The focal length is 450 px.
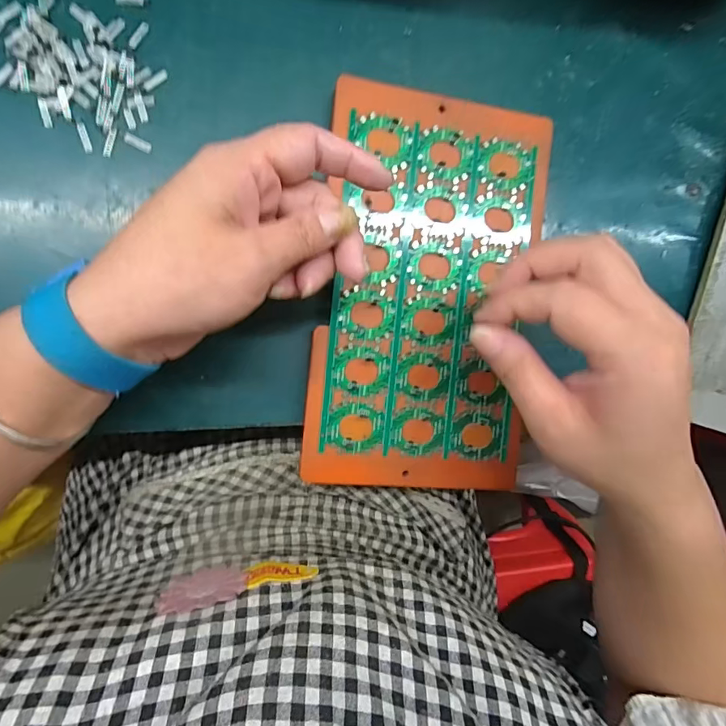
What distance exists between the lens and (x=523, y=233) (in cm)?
28.6

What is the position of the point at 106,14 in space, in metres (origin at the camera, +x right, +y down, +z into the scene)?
(-0.144, -0.195, 0.251)

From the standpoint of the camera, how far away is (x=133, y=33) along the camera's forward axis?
0.255 metres

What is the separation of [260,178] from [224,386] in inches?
5.18

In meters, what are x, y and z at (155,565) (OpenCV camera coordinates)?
(-0.112, 0.109, 0.241)

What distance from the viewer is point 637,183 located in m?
0.319

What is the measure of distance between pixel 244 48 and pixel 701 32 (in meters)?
0.318

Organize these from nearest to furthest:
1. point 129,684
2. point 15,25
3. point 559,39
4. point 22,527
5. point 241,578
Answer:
1. point 129,684
2. point 241,578
3. point 15,25
4. point 559,39
5. point 22,527

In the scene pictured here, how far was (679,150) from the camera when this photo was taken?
323 millimetres

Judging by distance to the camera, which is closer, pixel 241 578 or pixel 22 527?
pixel 241 578

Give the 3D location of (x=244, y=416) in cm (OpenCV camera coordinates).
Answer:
(-7.3, 3.3, 27.6)

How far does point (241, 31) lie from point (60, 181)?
136 mm

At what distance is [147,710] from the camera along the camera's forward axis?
0.529 feet

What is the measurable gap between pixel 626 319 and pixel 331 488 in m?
0.205

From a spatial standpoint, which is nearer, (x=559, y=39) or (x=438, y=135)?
(x=438, y=135)

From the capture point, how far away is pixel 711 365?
0.321 meters

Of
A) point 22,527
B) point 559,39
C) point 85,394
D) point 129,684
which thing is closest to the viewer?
point 129,684

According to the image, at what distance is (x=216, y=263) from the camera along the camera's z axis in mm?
171

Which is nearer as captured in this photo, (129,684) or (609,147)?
(129,684)

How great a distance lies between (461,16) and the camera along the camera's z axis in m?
0.288

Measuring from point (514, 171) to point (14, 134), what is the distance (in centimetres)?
28.7

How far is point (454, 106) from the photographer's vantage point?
278 mm

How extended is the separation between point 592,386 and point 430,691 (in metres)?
0.141
